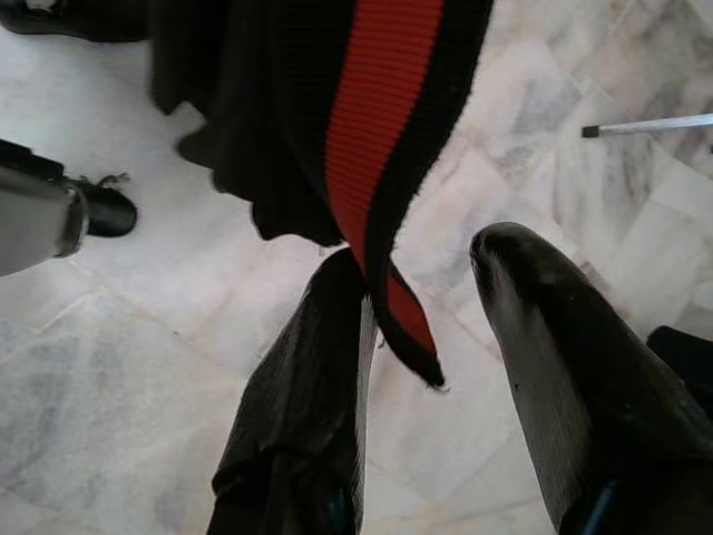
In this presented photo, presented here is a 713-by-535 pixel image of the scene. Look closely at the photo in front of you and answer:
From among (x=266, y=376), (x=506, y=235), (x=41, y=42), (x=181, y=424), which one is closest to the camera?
(x=266, y=376)

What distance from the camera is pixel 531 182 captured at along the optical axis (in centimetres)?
92.4

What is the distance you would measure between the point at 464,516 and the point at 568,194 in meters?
0.73

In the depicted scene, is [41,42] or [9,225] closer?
[9,225]

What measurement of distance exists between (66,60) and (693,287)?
140.4cm

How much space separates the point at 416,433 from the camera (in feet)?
2.95

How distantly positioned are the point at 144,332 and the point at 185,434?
0.18m

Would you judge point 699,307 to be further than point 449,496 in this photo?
Yes

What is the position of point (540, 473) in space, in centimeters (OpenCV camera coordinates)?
(2.8, 3.2, 6.7)

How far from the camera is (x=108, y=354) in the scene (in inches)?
26.32

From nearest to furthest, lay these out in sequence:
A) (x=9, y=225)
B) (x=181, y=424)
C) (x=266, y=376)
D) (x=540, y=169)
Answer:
1. (x=266, y=376)
2. (x=9, y=225)
3. (x=181, y=424)
4. (x=540, y=169)

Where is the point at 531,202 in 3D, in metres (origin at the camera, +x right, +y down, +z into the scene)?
(0.366, -0.124, 0.930)

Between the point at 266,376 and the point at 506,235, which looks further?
the point at 506,235

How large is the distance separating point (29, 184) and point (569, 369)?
357 millimetres

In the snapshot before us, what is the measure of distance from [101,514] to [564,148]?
1.08 metres

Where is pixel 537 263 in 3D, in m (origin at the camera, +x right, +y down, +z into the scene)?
(0.031, 0.000, 0.076)

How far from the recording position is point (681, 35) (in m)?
1.02

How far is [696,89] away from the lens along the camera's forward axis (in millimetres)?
1059

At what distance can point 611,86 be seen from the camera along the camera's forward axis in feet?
3.17

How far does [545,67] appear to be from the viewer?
2.970 ft

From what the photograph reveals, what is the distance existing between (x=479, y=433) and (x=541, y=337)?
983mm

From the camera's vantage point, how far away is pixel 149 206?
2.167ft

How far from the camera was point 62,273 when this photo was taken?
632 millimetres
